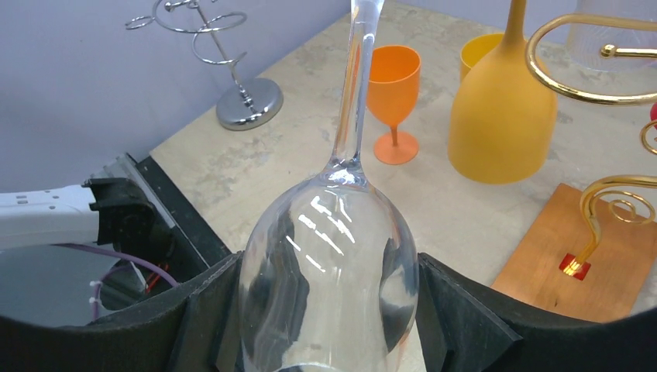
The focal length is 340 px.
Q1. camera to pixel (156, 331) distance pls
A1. 6.4 cm.

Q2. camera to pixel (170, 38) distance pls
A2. 65.2 cm.

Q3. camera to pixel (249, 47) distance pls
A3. 77.0 cm.

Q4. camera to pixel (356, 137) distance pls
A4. 11.8 cm.

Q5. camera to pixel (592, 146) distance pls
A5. 49.4 cm.

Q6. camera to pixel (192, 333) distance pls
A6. 8.0 cm.

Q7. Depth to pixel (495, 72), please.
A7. 23.6 cm.

